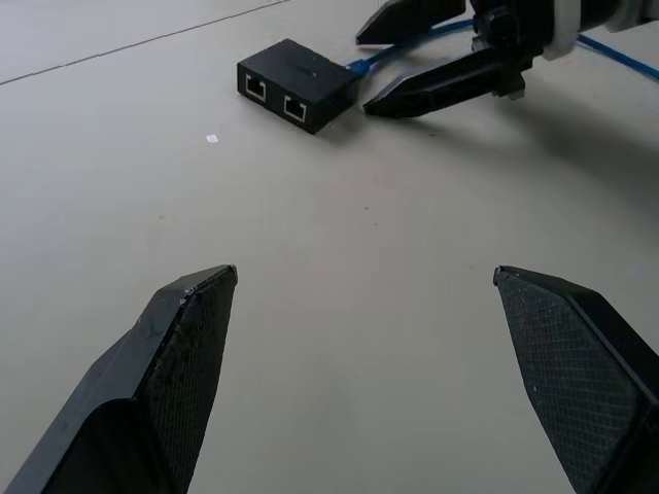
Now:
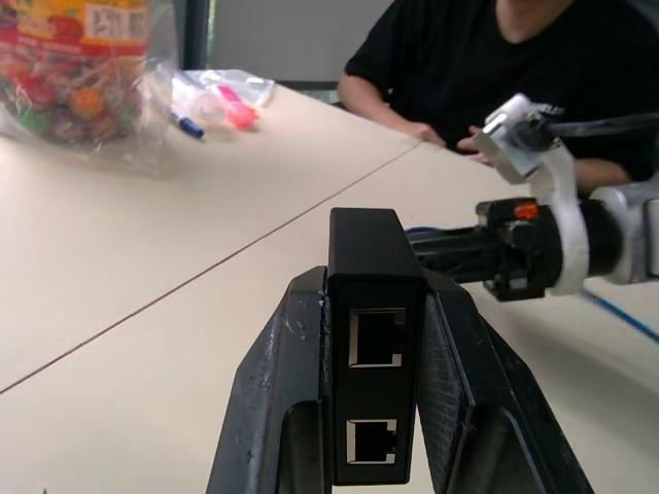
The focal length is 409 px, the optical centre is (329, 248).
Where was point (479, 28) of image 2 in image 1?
out of view
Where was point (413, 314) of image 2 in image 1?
on the gripper
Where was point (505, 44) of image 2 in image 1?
out of view
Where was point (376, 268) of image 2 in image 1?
on the gripper
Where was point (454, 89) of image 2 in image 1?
out of view
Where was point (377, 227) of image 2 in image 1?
on the gripper
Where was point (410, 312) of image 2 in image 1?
on the gripper
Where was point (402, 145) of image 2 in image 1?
out of view
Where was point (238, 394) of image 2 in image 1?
on the gripper
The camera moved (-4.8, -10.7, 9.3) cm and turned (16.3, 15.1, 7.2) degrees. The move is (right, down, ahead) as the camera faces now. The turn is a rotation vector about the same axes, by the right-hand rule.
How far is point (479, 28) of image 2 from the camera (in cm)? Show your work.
In image 1: out of view, so can't triangulate
Depth ≈ 80.4 cm
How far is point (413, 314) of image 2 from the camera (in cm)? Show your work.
In image 1: it moves with the camera, so can't triangulate
Depth ≈ 8.0 cm
